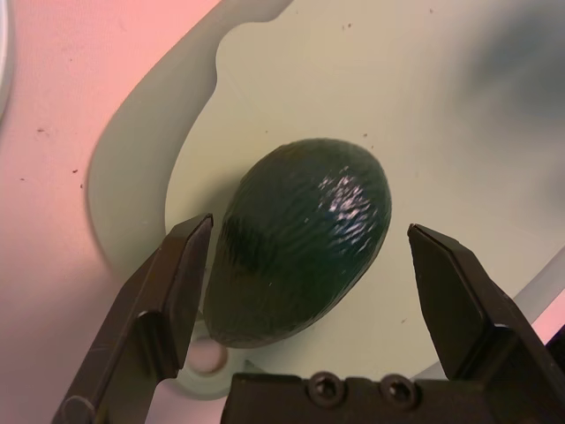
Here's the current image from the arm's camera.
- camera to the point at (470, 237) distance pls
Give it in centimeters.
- The depth is 18.6 cm.
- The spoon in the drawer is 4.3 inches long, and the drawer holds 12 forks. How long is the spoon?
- 4.3 inches
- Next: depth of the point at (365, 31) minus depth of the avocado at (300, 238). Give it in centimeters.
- 6.9 cm behind.
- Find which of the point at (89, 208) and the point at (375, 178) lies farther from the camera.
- the point at (89, 208)
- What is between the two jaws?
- a dark green avocado
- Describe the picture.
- A dark green avocado lies on a pale cutting board on a pink surface, with a black gripper's jaws on either side of it.
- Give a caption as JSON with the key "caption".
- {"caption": "Avocado on a pale board between gripper jaws"}
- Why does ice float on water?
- Ice floats because it is less dense than liquid water.
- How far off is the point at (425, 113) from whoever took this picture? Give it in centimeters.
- Roughly 18.3 cm.
